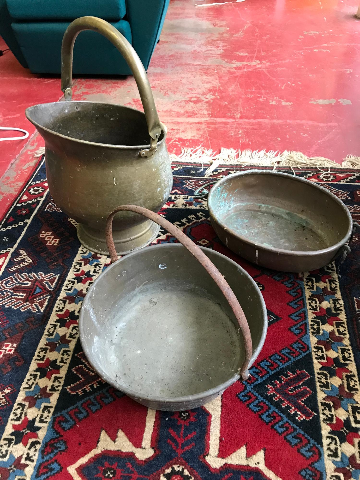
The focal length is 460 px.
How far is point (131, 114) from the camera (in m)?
1.126
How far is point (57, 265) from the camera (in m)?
1.091
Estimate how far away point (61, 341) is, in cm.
93.5
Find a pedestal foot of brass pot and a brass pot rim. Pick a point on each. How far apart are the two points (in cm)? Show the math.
Pedestal foot of brass pot: at (119, 237), depth: about 111.1 cm
Brass pot rim: at (156, 397), depth: about 71.2 cm
Gap across the image: about 27.4 cm
Depth gap = 111.1 - 71.2 = 39.9 cm
Total distance = sqrt(gap across the image^2 + depth gap^2) = sqrt(27.4^2 + 39.9^2) = 48.4 cm
